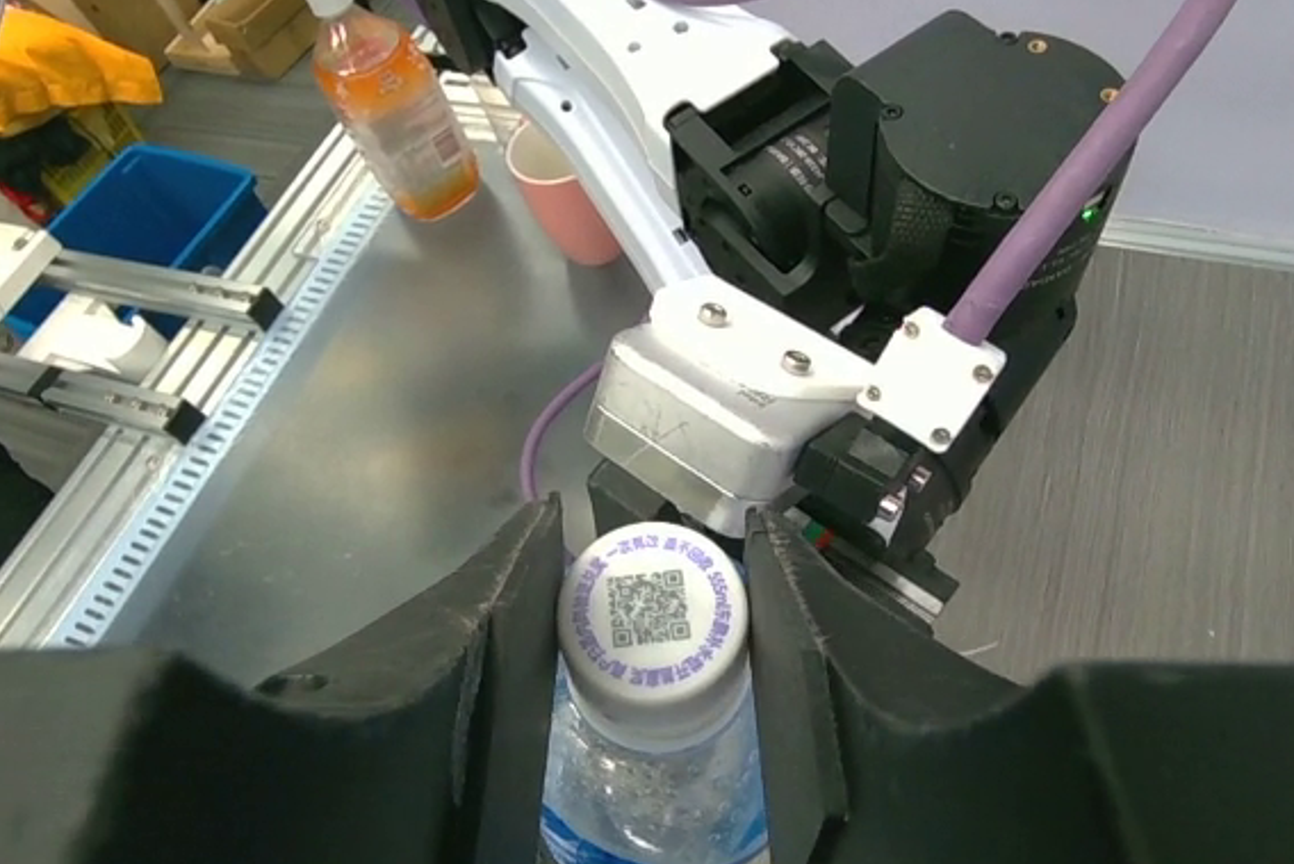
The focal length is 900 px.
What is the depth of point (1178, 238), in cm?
64.9
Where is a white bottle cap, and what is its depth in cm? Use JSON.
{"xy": [654, 602], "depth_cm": 13.0}
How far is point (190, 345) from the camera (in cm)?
76.5
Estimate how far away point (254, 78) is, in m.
2.388
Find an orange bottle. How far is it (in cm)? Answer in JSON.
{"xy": [397, 101], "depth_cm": 68.2}
